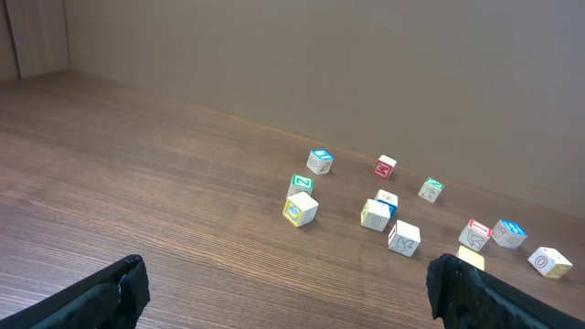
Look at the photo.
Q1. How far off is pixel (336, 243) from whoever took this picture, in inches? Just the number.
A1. 14.6

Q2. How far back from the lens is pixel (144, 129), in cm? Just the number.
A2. 49.2

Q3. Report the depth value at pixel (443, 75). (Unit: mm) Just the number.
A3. 541

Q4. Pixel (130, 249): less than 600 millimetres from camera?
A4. Yes.

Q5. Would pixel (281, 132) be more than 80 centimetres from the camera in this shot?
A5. No.

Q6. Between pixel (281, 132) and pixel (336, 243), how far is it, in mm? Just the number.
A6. 308

